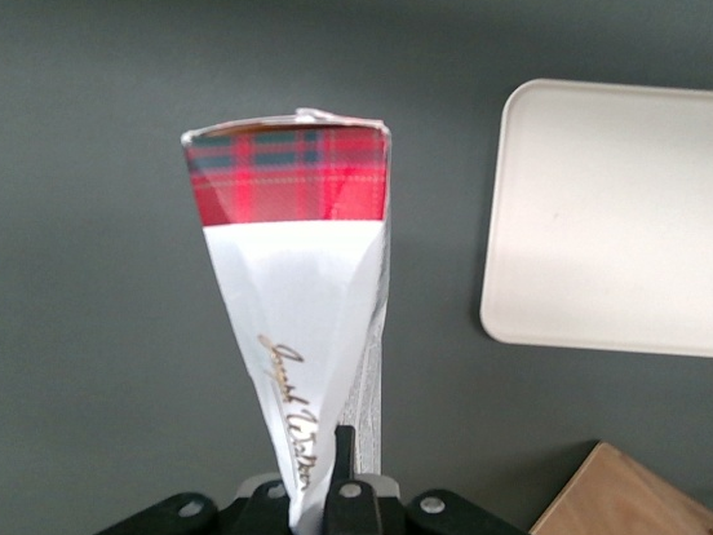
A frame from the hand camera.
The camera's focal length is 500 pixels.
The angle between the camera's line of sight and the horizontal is 81°.
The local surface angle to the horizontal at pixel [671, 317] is 1°.
